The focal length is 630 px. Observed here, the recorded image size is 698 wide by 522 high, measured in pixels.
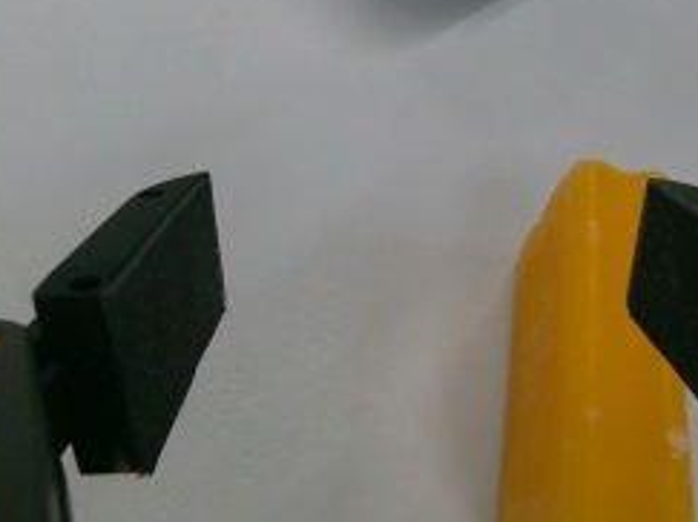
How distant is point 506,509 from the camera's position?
0.18 meters

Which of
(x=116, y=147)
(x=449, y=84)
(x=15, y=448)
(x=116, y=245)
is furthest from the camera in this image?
(x=449, y=84)

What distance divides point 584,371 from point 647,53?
20.7 centimetres

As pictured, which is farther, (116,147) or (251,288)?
(116,147)

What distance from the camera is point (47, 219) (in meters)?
0.23

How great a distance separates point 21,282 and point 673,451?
20.7 centimetres

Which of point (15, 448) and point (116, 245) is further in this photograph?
point (116, 245)

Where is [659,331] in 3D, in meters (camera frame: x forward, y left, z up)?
(0.097, -0.050, -0.011)

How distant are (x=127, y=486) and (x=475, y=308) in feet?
0.42

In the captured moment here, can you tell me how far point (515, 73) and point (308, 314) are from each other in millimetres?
149

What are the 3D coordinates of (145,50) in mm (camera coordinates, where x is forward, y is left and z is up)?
(272, 88, 92)

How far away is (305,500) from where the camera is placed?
195 mm

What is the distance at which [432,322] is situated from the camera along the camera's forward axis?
223mm

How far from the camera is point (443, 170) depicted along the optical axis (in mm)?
253

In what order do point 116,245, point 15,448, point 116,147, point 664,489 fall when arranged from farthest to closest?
point 116,147 → point 664,489 → point 116,245 → point 15,448

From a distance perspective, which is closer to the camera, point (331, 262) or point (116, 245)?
point (116, 245)

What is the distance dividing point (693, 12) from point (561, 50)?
0.08m

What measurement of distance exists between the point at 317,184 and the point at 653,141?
150mm

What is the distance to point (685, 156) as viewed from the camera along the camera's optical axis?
0.26 meters

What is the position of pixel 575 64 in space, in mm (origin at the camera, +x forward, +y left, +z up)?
(283, -107, 92)

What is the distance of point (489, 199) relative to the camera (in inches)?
9.78

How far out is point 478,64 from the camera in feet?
0.92

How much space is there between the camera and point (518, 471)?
17.9cm
